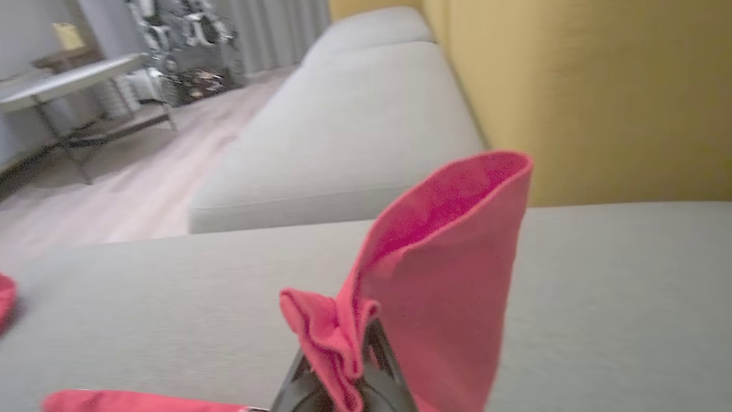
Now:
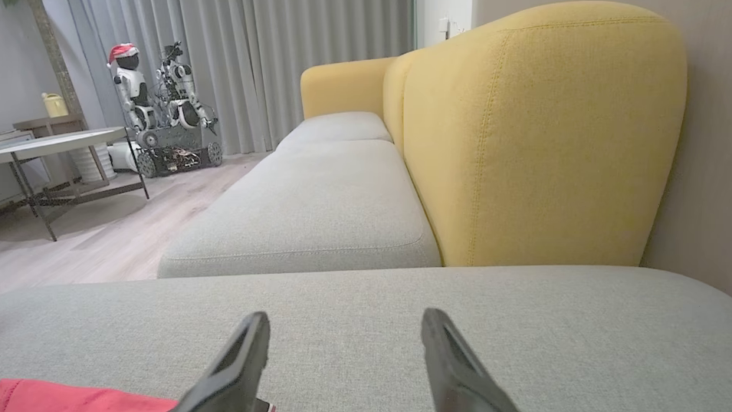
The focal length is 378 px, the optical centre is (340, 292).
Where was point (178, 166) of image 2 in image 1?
[202, 91]
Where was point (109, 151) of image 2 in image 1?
[131, 81]
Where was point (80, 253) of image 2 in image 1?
[116, 196]
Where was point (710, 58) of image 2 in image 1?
out of view
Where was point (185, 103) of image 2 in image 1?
[201, 18]
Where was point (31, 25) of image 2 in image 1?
out of view
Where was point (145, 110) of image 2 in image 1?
[160, 30]
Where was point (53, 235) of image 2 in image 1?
[87, 179]
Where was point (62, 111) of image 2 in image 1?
[77, 42]
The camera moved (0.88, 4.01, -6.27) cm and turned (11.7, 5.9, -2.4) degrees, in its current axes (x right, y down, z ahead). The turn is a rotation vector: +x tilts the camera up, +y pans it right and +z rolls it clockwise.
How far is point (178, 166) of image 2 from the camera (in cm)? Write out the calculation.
Match in image 1: (202, 91)
Lens distortion: small
With the camera's turn undone = (202, 91) rotated by (-11.7, -5.9, 2.4) degrees = (177, 170)
Shift in y = 170 − 166 = 4 px, too small to triangulate
Estimated depth ≈ 320.3 cm
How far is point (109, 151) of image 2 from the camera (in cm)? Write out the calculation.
Match in image 1: (131, 81)
Lens distortion: small
With the camera's turn undone = (131, 81) rotated by (-11.7, -5.9, 2.4) degrees = (107, 155)
Shift in y = 155 − 151 = 4 px, too small to triangulate
Estimated depth ≈ 330.7 cm
